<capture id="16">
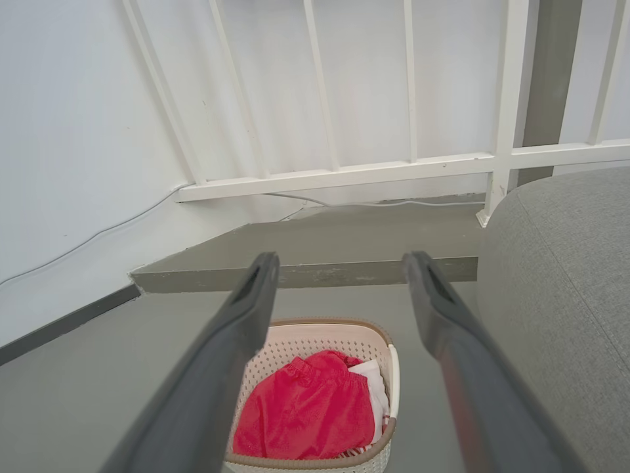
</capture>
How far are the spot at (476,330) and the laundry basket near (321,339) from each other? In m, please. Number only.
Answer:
0.522
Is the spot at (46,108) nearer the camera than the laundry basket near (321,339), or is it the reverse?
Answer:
laundry basket near (321,339)
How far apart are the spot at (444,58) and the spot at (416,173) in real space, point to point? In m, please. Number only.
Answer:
0.352
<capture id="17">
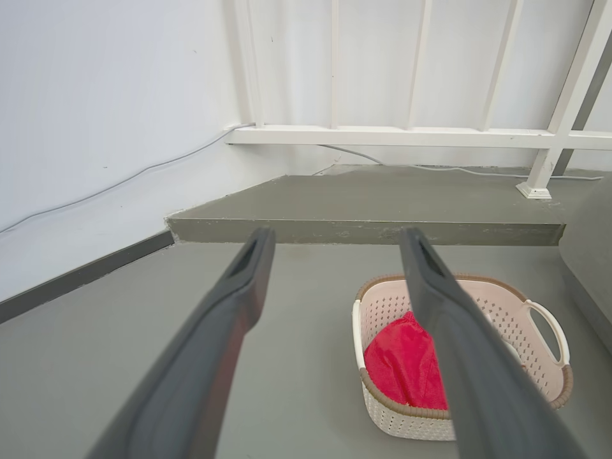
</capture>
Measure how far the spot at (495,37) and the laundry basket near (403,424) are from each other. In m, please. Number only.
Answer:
0.993
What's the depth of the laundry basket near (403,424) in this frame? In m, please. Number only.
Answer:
0.403
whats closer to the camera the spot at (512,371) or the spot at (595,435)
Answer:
spot at (512,371)
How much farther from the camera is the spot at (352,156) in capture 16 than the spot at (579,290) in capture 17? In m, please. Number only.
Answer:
0.478
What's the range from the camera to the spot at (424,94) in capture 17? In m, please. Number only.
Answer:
0.927
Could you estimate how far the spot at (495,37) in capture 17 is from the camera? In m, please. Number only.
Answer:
0.816
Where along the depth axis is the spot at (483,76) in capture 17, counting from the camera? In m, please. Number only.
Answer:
0.885
